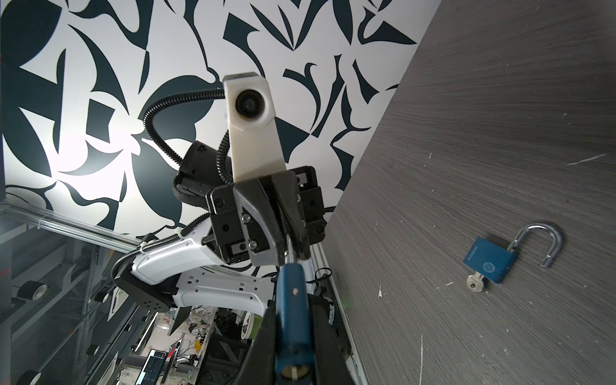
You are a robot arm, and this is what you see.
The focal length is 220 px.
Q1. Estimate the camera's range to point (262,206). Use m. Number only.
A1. 0.143

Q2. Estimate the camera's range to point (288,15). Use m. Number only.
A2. 0.557

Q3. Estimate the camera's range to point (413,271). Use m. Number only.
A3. 0.335

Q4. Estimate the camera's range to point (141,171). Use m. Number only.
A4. 0.656

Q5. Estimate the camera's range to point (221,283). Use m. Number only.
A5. 0.446

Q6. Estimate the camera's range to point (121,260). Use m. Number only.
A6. 0.392

